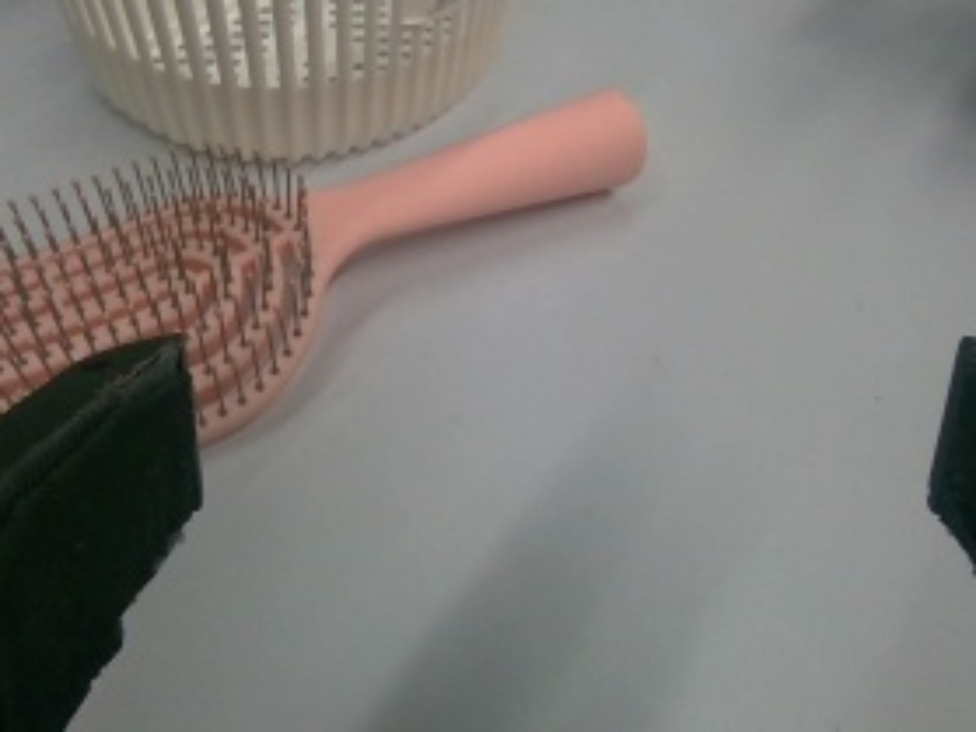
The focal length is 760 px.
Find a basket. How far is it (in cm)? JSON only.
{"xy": [281, 12], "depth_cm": 18.9}
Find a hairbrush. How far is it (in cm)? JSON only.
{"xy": [106, 313], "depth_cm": 18.3}
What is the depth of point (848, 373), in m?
0.221
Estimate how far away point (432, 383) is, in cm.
19.9
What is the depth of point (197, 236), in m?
0.197
